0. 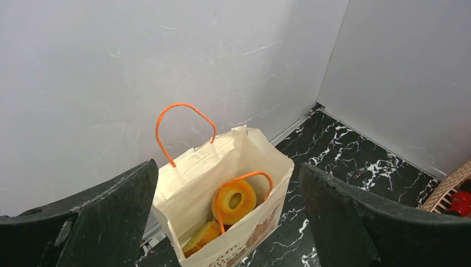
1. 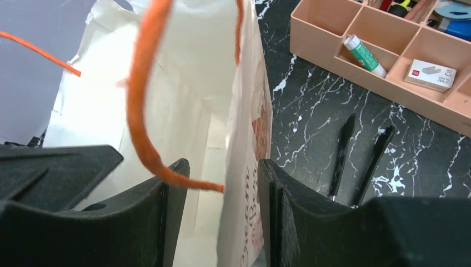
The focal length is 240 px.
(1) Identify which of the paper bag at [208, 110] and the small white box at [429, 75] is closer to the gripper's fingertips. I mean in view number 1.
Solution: The paper bag.
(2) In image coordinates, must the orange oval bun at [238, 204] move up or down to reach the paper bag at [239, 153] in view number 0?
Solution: Up.
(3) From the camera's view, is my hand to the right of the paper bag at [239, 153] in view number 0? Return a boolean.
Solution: False
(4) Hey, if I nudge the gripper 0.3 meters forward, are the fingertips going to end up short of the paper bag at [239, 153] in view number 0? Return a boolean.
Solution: False
